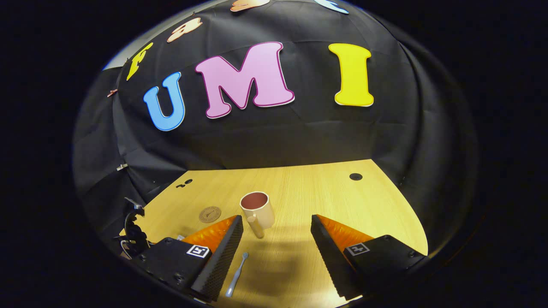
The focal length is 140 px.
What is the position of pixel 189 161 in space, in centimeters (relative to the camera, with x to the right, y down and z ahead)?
(-52.9, 2.1, 73.7)

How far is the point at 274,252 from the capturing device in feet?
0.819

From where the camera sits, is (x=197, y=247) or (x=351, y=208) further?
(x=351, y=208)

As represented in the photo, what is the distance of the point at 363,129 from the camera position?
1.607ft

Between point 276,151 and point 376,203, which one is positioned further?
point 276,151

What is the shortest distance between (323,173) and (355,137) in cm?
23.0

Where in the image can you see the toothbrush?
[234,280]

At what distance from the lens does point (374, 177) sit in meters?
0.418

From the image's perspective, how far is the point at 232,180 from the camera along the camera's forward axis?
0.617m

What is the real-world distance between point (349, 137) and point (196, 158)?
800mm

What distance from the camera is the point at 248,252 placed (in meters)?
0.257

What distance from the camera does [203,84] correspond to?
1.407ft

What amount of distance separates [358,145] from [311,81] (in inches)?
14.75

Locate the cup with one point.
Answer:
(256,207)

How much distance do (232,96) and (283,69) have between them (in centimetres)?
22.3

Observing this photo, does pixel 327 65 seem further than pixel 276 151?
No

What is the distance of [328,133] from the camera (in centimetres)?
52.7

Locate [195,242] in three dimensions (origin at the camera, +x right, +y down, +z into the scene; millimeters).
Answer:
(-64, 78, 77)

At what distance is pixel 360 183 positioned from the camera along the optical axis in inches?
16.21
